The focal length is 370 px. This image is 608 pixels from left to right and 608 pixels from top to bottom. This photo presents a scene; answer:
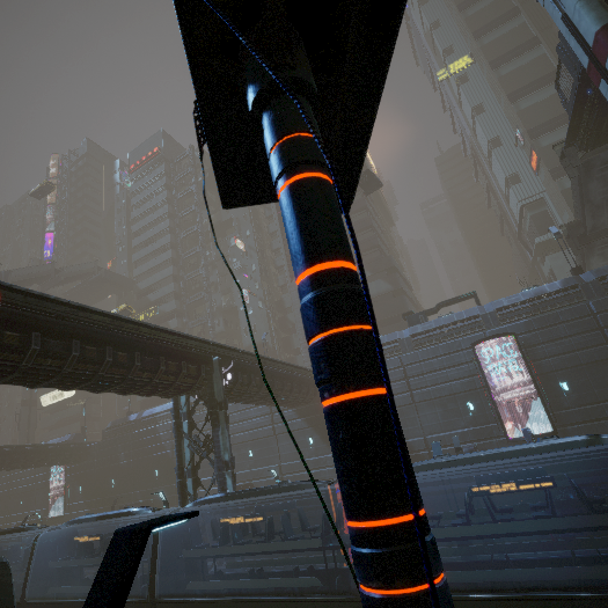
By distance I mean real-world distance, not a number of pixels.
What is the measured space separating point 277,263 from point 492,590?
4744 cm

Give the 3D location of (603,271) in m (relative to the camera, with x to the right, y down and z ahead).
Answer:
(19.17, -2.03, 25.20)

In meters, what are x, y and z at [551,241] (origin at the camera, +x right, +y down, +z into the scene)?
(28.23, -7.08, 44.71)

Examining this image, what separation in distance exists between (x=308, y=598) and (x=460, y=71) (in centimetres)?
6507

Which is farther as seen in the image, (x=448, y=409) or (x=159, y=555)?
(x=448, y=409)

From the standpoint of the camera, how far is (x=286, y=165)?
1.69 m

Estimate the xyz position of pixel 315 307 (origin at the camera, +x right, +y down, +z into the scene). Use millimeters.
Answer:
(40, 15, 1430)

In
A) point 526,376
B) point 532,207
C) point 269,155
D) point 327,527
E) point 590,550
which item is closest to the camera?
point 269,155

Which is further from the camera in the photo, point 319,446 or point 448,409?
point 319,446

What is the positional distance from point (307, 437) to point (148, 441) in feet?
60.5

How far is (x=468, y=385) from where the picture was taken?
26.0 m

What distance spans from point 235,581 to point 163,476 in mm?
27942

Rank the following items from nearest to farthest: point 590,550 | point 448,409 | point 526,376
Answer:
point 590,550 → point 526,376 → point 448,409

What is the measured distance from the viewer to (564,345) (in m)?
24.3

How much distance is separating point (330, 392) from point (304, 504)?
31.4m

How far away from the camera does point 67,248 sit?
7702 centimetres

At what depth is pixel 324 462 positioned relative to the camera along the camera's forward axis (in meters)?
28.9

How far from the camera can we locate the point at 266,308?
167ft

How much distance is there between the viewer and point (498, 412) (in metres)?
24.4

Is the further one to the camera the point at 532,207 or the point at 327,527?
the point at 532,207

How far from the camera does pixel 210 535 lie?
31695mm

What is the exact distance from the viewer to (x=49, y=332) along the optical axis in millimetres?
12021

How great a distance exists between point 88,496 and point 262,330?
2801cm
